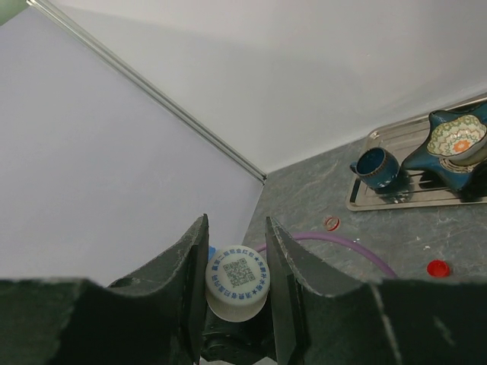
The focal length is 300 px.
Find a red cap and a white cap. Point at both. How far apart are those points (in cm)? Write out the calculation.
Red cap: at (438, 269), depth: about 48.2 cm
White cap: at (237, 277), depth: about 10.7 cm
Offset across the image: about 34.1 cm
Depth offset = 48.2 - 10.7 = 37.5 cm
Total distance = sqrt(offset across the image^2 + depth offset^2) = sqrt(34.1^2 + 37.5^2) = 50.7 cm
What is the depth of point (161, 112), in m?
1.03
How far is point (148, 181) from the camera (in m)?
0.95
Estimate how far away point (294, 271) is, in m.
0.08
